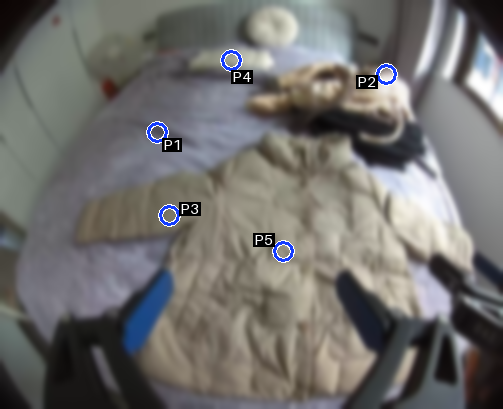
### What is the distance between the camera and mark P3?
around 39.2 centimeters

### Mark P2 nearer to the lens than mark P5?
nope

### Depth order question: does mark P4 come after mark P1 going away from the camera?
yep

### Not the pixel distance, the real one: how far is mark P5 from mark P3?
around 24.9 centimeters

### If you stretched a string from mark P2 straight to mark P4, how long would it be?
around 77.8 centimeters

